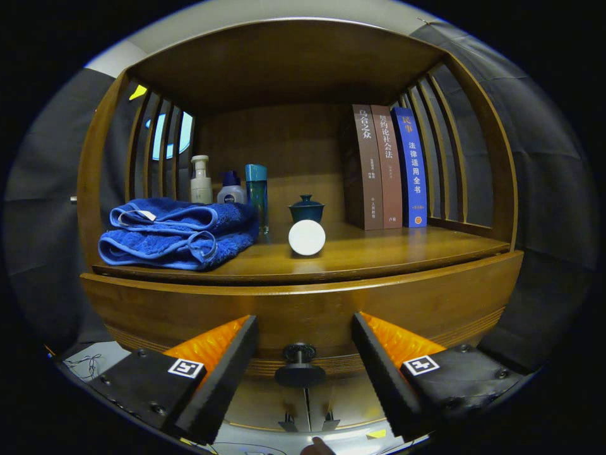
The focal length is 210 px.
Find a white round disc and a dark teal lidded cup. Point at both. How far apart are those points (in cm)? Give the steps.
White round disc: pixel (307, 237), depth ≈ 19.7 cm
Dark teal lidded cup: pixel (306, 208), depth ≈ 37.7 cm
Difference in the image plane ≈ 6.0 cm
Depth difference = 37.7 - 19.7 = 18.0 cm
Straight-line distance = √(difference in the image plane² + depth difference²) = √(6.0² + 18.0²) = 19.0 cm
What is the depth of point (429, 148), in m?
0.317
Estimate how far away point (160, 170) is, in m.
0.320
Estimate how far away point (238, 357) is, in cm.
8.9
